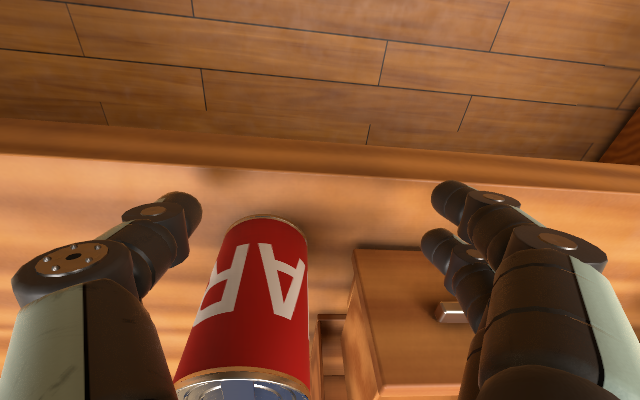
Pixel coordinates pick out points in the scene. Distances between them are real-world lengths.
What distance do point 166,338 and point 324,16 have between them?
0.851 m

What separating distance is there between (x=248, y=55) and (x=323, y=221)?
792 millimetres

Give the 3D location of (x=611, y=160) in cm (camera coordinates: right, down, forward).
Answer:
(112.3, -15.2, 102.3)

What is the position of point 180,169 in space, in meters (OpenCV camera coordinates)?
(-0.091, -0.020, 0.173)

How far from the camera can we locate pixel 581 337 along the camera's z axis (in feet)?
0.155

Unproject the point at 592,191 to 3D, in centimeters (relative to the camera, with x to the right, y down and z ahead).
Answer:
(20.8, -0.6, 20.3)

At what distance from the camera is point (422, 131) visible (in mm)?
978

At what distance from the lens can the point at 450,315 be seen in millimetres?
155

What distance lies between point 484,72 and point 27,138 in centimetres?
108.4

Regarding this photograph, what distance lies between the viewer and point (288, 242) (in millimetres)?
182

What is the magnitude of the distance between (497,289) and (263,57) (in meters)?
0.904

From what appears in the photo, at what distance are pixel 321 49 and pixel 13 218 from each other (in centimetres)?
81.5

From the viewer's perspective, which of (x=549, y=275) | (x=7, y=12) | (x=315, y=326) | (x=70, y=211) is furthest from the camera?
(x=7, y=12)

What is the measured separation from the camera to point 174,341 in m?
0.286

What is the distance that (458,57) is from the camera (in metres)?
0.846

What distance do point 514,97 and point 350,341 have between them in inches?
42.25

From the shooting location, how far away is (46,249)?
20.5 cm

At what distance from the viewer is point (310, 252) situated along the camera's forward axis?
0.222 metres

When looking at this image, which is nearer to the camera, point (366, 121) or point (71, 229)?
point (71, 229)

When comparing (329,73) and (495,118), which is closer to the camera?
(329,73)

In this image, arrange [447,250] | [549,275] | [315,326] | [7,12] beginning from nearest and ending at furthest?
[549,275]
[447,250]
[315,326]
[7,12]

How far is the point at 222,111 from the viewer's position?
90.0 cm

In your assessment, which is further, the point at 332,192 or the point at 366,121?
the point at 366,121
